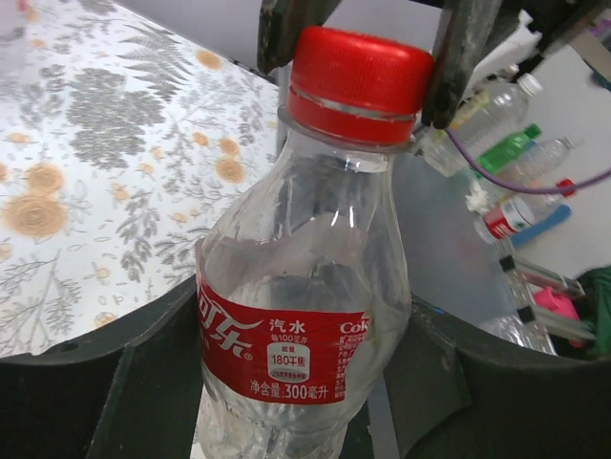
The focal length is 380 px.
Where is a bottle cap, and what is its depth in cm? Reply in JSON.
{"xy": [533, 131], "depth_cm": 81.4}
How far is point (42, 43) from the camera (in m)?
0.43
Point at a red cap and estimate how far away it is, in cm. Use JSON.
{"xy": [374, 76], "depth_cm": 6.7}
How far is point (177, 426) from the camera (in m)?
0.10
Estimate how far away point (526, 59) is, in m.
0.43
